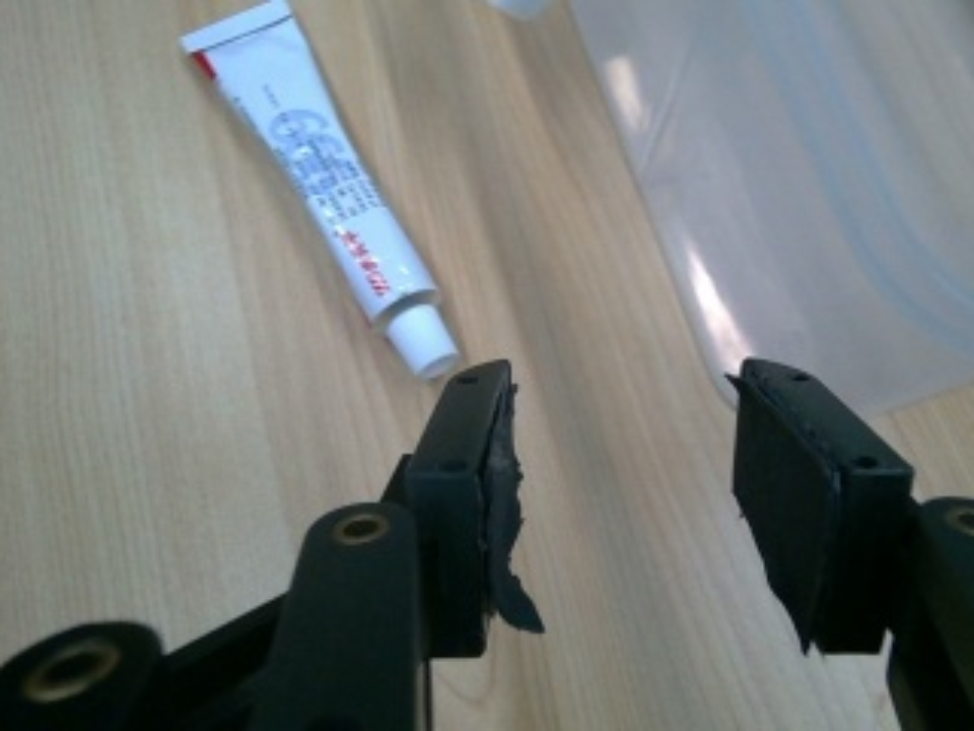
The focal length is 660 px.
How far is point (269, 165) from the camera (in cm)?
20.1
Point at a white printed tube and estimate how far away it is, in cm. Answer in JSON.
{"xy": [251, 53], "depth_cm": 20.4}
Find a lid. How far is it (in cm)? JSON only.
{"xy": [418, 333], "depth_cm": 17.6}
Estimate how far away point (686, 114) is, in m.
0.225
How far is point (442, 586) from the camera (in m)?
0.073
